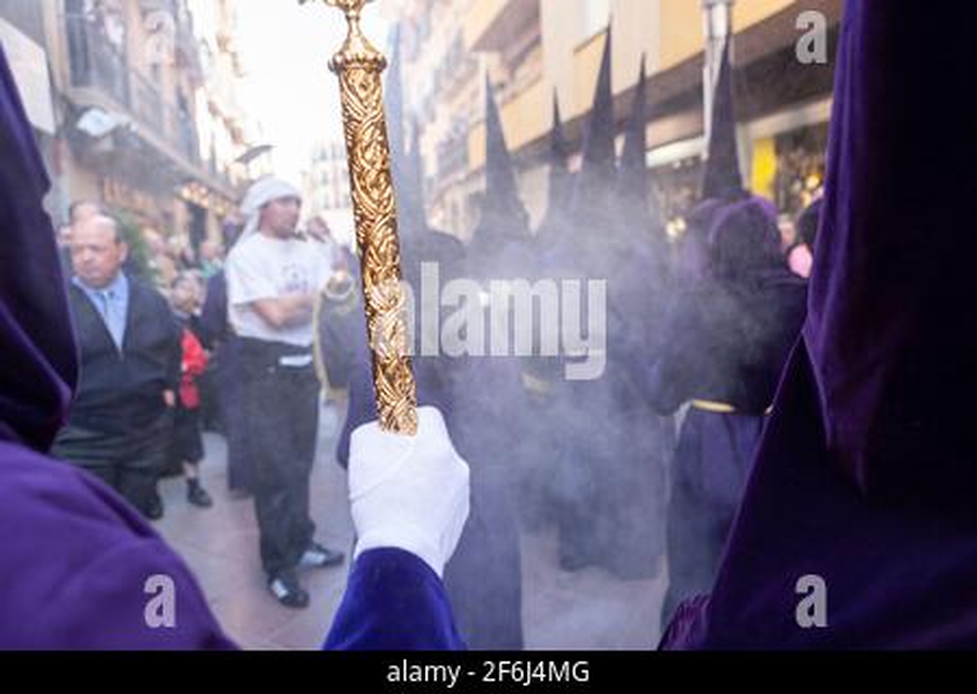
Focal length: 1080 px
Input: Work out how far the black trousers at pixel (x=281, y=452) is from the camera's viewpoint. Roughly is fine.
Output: 4.5 meters
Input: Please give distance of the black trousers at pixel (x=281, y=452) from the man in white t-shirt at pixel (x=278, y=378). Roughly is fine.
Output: 0.3 meters
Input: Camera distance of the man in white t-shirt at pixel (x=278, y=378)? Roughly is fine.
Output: 4.4 meters
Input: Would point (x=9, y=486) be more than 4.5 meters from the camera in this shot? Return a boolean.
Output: False
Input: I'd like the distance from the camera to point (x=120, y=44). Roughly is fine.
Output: 3.3 meters
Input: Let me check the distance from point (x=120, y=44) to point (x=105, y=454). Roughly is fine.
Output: 1.5 meters
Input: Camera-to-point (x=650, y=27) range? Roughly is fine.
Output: 3.4 meters
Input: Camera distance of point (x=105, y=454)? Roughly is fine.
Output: 3.9 meters
